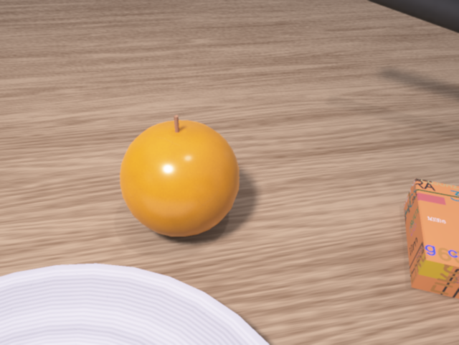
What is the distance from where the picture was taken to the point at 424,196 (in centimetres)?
24.1

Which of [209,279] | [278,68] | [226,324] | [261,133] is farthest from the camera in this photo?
[278,68]

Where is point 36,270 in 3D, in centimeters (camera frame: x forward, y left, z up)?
(20.1, 10.4, -5.2)

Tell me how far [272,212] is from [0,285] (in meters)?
0.168

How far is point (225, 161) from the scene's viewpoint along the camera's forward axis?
21.8 cm

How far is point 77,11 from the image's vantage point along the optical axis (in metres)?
0.634

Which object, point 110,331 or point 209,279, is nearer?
point 110,331

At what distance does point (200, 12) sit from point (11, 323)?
57.5 cm

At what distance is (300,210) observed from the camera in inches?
10.51

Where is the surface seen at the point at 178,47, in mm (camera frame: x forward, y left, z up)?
(512, 70, 171)

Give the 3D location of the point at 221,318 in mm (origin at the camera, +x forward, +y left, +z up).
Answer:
(182, 4, -71)

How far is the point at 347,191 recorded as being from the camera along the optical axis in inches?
11.19

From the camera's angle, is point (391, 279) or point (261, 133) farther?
point (261, 133)

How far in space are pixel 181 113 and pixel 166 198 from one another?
0.603 ft

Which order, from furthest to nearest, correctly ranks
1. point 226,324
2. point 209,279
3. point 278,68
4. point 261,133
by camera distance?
point 278,68, point 261,133, point 209,279, point 226,324

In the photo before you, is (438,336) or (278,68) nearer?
(438,336)

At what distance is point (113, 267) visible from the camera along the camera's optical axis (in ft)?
0.669

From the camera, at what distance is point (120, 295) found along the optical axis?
19.5 cm

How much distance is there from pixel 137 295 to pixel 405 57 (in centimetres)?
46.5

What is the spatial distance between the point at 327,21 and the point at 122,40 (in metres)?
0.327

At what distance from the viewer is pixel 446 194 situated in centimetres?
24.3

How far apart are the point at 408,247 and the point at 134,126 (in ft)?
0.818

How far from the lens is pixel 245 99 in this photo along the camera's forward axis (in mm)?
397
